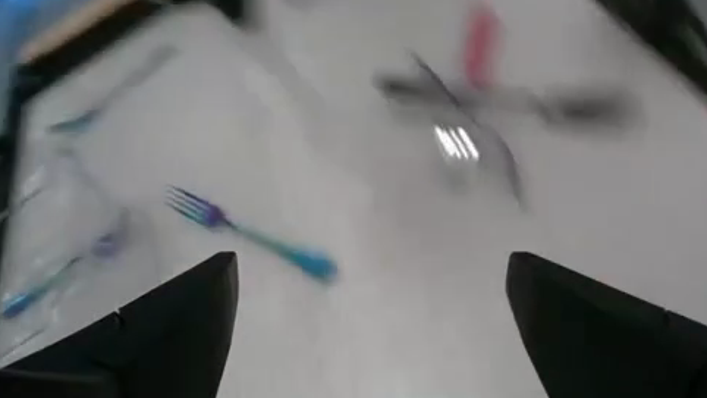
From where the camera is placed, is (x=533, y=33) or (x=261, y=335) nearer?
(x=261, y=335)

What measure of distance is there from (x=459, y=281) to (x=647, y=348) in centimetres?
30.8

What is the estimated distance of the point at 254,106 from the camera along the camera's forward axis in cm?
55.4

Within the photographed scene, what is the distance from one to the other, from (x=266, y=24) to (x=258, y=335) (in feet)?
1.351

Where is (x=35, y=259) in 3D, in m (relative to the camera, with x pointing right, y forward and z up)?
(-0.385, 0.553, -0.073)

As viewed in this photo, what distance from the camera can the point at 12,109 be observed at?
752 millimetres

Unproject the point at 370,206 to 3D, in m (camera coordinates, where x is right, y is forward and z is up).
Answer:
(0.015, 0.434, -0.007)

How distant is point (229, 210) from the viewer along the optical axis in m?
0.491

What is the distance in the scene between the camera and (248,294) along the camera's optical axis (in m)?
0.432

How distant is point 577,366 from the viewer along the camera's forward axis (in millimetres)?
84

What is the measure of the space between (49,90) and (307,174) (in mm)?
527

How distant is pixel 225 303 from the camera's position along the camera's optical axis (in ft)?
0.313

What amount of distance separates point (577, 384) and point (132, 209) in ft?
1.809

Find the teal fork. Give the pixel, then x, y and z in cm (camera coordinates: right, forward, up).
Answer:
(253, 234), at (-10.0, 46.6, -3.5)

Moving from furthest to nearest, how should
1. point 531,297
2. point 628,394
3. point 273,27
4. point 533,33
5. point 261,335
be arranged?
point 273,27, point 533,33, point 261,335, point 531,297, point 628,394

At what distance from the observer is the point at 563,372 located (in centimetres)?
8.8

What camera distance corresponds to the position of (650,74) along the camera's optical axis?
401 mm

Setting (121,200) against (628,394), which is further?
(121,200)
